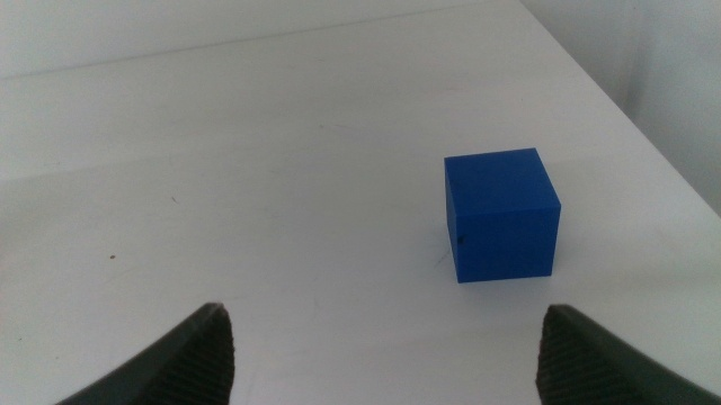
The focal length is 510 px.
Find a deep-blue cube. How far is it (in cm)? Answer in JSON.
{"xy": [501, 198], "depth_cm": 25.6}
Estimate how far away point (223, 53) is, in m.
0.59
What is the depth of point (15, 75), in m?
0.62
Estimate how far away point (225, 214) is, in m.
0.36
